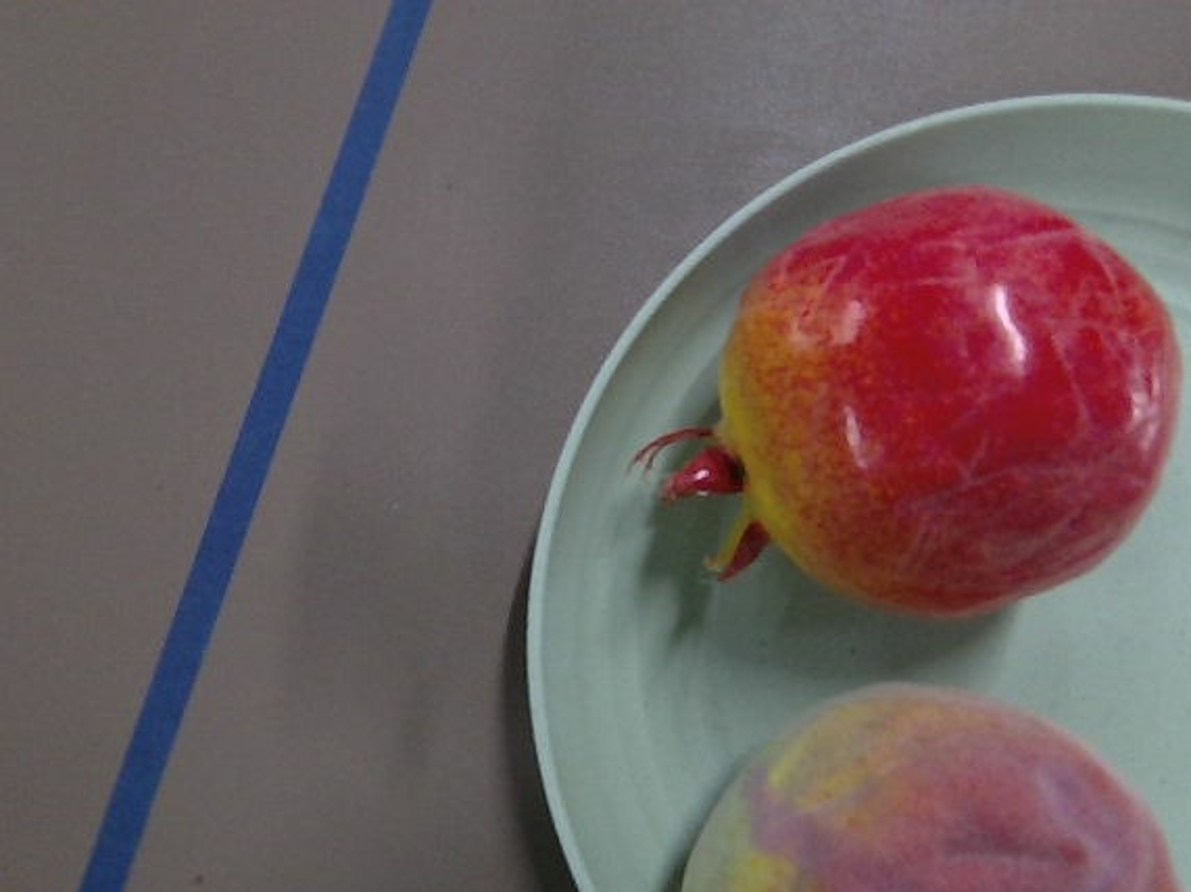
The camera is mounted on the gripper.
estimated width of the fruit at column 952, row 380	7.7 centimetres
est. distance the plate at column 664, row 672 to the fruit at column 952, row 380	9.1 centimetres
